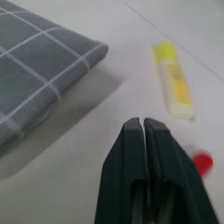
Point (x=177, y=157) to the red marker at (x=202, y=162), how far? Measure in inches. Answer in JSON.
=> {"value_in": 3.6}
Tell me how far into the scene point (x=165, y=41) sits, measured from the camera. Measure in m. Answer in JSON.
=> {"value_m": 0.275}
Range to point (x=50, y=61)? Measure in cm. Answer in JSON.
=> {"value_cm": 14.8}
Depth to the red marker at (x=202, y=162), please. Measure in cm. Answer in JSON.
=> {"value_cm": 13.9}
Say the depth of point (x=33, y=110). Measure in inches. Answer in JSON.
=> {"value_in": 5.0}
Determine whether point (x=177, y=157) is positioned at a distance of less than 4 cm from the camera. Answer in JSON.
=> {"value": false}
